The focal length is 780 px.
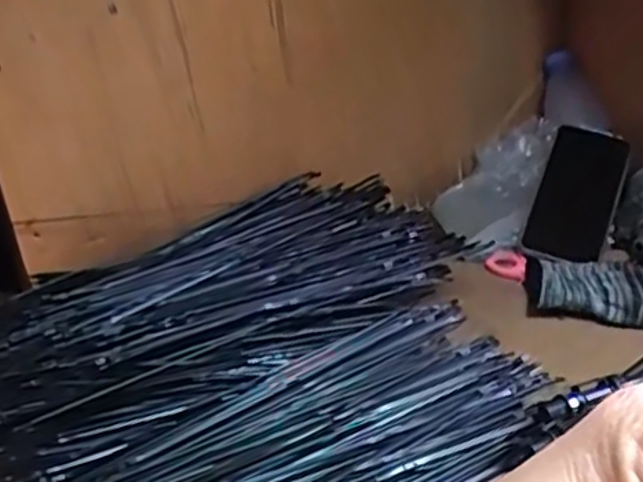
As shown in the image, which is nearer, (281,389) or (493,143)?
(281,389)

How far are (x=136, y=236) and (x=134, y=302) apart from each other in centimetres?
14.5

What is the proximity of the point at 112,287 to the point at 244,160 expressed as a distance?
199 millimetres

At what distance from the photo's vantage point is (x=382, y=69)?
73.9cm

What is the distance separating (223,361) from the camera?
0.56 metres

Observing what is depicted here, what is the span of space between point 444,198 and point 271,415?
377 millimetres

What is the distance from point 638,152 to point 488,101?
16.4cm

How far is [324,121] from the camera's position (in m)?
0.74

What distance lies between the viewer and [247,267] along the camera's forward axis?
0.60 meters

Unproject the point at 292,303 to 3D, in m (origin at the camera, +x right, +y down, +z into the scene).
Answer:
(-0.022, 0.048, 0.593)

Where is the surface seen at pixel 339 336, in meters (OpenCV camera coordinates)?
(0.013, 0.071, 0.577)

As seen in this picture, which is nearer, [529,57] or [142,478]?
[142,478]

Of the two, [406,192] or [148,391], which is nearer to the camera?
[148,391]

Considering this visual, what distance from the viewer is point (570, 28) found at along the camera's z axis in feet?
2.69

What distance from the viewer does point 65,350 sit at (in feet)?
1.77

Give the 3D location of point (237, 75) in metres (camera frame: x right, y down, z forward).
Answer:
(-0.074, -0.145, 0.680)

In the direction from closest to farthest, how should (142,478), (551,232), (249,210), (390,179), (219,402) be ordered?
(142,478)
(219,402)
(249,210)
(551,232)
(390,179)

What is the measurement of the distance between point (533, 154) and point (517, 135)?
0.03 m

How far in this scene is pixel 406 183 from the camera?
2.787ft

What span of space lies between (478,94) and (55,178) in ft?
1.45

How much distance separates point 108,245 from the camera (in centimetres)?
70.3

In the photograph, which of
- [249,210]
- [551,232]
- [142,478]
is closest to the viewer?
[142,478]

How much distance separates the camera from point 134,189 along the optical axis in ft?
2.29
